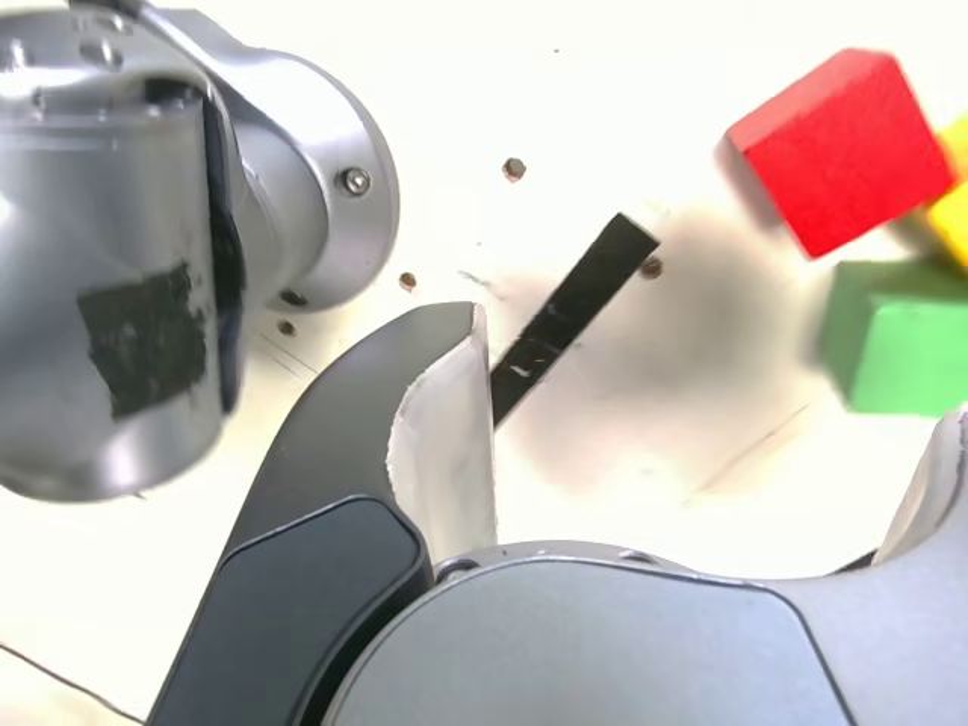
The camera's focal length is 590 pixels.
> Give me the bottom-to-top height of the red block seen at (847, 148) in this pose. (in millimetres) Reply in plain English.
It stands 41mm high.
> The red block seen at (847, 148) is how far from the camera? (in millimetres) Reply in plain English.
156mm.
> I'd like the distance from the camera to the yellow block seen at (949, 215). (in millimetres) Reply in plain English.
174mm.
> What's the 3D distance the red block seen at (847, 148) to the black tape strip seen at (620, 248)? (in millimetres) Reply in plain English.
I'd say 83mm.
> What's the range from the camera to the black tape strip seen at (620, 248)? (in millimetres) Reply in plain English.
Approximately 225mm.
